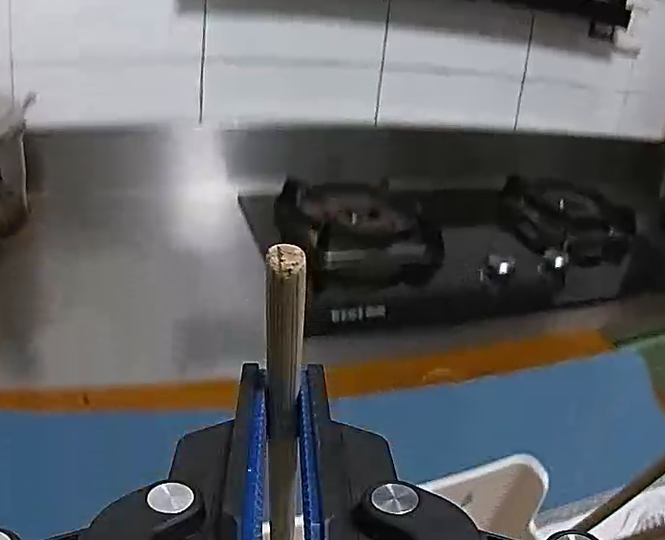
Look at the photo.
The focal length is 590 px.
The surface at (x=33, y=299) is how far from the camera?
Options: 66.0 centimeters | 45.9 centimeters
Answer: 66.0 centimeters
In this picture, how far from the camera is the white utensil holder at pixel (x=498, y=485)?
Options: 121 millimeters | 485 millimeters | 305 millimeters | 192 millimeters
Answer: 305 millimeters
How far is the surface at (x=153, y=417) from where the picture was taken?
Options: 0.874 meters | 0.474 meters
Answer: 0.474 meters
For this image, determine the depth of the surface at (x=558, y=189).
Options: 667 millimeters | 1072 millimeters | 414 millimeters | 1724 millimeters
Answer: 1072 millimeters
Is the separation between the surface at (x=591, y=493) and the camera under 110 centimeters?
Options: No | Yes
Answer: Yes
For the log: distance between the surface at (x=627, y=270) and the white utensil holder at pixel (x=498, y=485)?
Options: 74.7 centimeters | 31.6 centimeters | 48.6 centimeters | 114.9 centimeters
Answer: 74.7 centimeters
